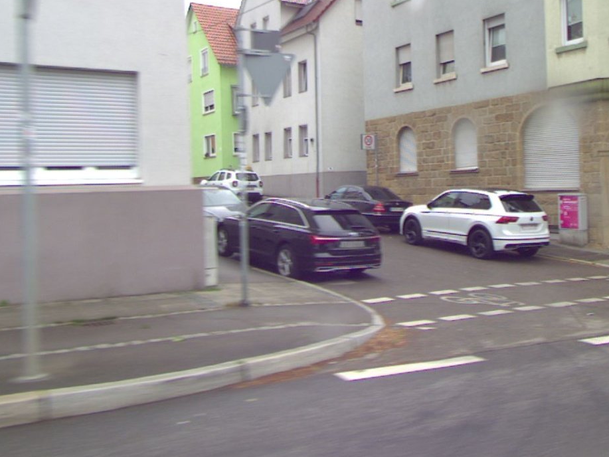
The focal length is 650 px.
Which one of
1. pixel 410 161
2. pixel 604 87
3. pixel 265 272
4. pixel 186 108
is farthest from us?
pixel 410 161

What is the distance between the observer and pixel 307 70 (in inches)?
1201

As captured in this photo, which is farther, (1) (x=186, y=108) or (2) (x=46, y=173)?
(1) (x=186, y=108)

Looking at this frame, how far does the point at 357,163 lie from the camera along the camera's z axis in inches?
1218

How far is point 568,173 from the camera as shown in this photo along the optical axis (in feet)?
60.5

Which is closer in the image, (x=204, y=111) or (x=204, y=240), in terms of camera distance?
(x=204, y=240)

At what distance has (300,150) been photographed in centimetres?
3184

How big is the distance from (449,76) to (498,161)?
11.9ft

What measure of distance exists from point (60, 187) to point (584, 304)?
7.62m

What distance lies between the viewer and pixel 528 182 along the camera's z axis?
19868 millimetres

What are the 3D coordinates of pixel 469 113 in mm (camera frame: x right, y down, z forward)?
(5547, -3728, 21513)

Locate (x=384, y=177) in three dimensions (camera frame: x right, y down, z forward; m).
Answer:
(3.21, -1.95, 25.92)

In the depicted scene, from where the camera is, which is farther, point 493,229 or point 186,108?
point 493,229

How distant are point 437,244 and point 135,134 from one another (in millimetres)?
9495

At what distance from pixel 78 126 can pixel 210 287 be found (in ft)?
10.1

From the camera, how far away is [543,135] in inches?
752

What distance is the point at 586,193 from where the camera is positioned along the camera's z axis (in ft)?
58.0

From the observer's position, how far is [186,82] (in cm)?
1047

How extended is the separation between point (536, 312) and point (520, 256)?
7600mm

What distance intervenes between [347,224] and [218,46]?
31011mm

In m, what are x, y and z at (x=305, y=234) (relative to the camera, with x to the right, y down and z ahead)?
(0.03, 0.09, 12.34)

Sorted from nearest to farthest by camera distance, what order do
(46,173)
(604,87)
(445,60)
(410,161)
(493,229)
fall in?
1. (46,173)
2. (493,229)
3. (604,87)
4. (445,60)
5. (410,161)

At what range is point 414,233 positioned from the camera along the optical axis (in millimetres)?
18127
